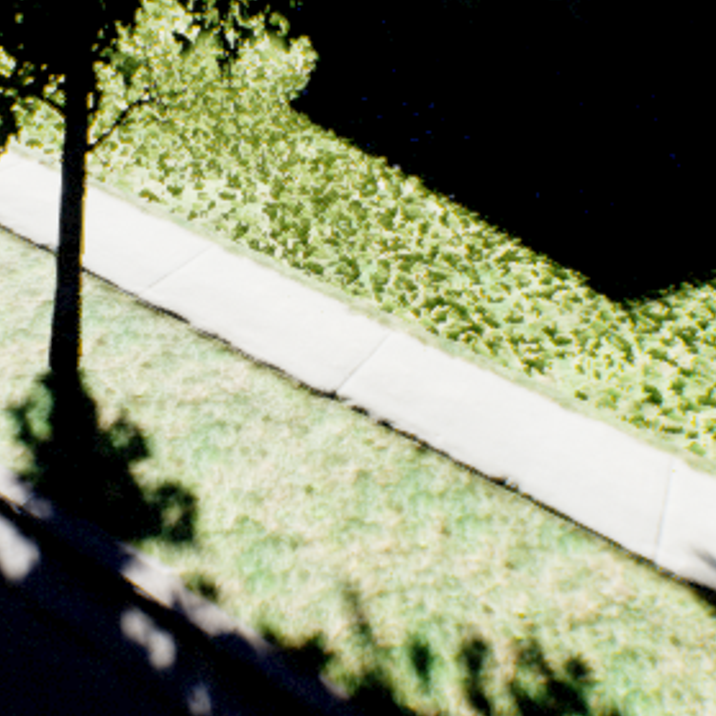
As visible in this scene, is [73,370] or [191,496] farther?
[73,370]

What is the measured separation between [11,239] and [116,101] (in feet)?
12.2

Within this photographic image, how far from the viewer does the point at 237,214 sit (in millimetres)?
7984

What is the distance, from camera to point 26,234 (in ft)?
21.7

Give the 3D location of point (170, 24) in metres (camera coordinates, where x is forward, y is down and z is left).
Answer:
(11.45, -4.94, 2.79)

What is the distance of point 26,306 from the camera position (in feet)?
19.1

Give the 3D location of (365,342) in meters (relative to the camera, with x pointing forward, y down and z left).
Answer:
(6.61, -0.14, -0.02)

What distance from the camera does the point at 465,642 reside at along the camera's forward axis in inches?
182

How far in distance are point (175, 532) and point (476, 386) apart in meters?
2.79

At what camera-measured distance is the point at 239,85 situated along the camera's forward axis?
1056 cm

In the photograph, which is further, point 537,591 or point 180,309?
point 180,309

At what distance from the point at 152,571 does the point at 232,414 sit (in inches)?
54.4

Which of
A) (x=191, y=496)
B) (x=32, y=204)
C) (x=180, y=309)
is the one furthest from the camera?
(x=32, y=204)

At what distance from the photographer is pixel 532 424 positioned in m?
6.31

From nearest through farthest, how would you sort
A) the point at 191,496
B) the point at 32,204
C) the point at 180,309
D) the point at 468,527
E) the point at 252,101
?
the point at 191,496 → the point at 468,527 → the point at 180,309 → the point at 32,204 → the point at 252,101

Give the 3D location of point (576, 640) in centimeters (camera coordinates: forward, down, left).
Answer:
(484, 150, -113)

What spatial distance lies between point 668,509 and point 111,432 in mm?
3721

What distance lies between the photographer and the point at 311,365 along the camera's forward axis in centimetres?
618

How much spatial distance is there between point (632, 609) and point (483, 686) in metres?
1.18

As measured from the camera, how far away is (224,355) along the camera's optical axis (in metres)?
6.00

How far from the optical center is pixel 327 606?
454 centimetres

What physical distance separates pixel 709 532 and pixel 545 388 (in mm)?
1475

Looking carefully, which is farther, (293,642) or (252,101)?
(252,101)
